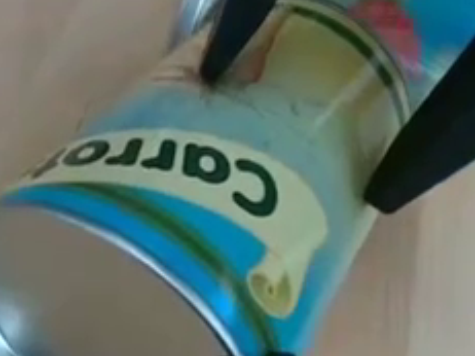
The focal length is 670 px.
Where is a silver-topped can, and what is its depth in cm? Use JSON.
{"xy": [153, 258], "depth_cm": 10.1}
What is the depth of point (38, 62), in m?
0.200
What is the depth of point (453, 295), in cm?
23.7
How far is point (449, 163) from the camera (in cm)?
13.1
